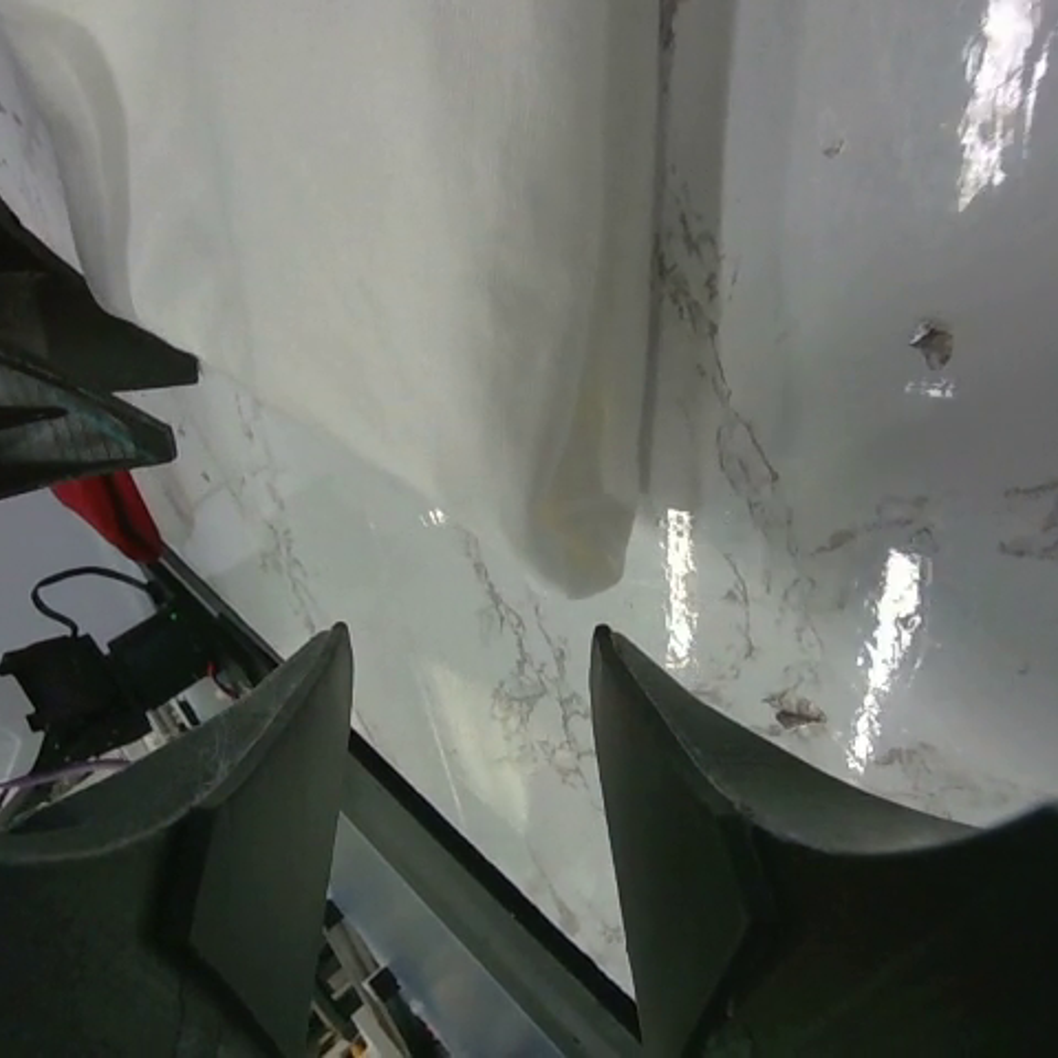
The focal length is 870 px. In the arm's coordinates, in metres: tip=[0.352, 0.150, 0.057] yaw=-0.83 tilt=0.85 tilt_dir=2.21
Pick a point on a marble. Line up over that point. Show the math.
Marble: at (909, 556)
Going straight down, the gripper lands at: (606, 553)
Offset right in the image ≈ 0.046 m
Offset up in the image ≈ 0.027 m
Image right, in the arm's axes = (cos(yaw), sin(yaw)) = (cos(-0.83), sin(-0.83)) = (0.675, -0.738)
Image up, in the arm's axes = (-sin(yaw), cos(yaw)) = (0.738, 0.675)
Move = offset right · image right + offset up · image up = 0.046 · (0.675, -0.738) + 0.027 · (0.738, 0.675) = (0.051, -0.016) m
Target = tip + move = (0.352, 0.150) + (0.051, -0.016) = (0.403, 0.134) m
Distance to move = √(0.051² + (-0.016)²) = 0.053 m
Lined up before the move (within 0.02 m)? 0.053 ≥ 0.02, so no
